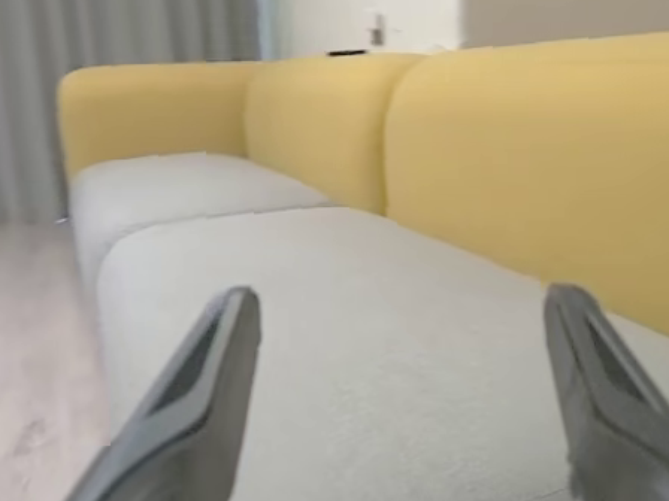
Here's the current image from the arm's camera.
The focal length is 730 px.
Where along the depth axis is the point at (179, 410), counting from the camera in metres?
Maybe 0.08m.
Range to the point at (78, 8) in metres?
3.25m or so.
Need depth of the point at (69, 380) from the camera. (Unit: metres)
Somewhere near 1.61m.
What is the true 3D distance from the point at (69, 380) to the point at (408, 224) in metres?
Around 0.80m, point to point.
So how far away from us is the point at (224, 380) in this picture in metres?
The camera is 0.09m from the point at (224, 380).
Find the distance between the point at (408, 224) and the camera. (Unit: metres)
Its depth is about 1.51m.
